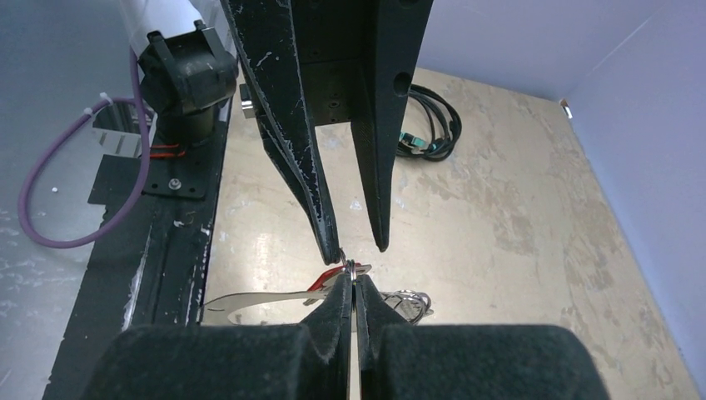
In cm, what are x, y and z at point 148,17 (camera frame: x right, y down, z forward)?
(-19.7, -17.4, 33.3)

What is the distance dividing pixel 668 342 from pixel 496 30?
2.016 feet

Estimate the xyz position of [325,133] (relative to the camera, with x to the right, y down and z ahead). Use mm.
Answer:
(-53, -108, 553)

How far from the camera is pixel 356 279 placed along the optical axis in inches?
5.25

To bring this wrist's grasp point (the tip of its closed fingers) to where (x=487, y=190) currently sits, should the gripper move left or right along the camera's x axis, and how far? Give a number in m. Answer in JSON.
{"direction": "right", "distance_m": 0.217}

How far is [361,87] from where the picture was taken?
0.159m

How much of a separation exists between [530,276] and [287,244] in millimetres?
366

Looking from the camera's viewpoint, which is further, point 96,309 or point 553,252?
point 553,252

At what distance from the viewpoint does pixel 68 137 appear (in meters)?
0.413

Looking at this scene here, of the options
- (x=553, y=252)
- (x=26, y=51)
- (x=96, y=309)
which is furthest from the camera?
(x=553, y=252)

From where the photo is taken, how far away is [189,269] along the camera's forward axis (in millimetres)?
390

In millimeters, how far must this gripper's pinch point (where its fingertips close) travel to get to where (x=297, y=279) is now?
293

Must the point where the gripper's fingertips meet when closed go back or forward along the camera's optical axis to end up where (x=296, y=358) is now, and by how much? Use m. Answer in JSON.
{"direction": "back", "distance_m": 0.112}

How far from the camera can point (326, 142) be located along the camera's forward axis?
54.6 centimetres

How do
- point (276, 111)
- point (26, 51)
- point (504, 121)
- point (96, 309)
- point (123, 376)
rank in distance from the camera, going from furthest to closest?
point (504, 121) → point (26, 51) → point (96, 309) → point (276, 111) → point (123, 376)

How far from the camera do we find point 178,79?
1.125ft

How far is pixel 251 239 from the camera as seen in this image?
1.419 ft

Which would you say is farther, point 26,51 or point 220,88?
point 26,51

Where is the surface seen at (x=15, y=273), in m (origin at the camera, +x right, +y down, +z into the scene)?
(-0.322, 0.064, 0.334)

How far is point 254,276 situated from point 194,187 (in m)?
0.130

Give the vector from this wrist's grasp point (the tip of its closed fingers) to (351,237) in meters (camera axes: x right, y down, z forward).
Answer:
(-0.009, 0.016, 0.329)

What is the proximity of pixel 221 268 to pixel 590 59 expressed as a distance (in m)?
0.845

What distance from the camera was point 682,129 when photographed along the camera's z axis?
0.622 meters

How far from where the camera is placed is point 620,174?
713mm

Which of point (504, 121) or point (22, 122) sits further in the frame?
point (504, 121)

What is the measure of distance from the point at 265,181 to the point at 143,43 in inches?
7.91

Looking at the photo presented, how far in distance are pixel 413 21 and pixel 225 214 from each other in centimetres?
36.8
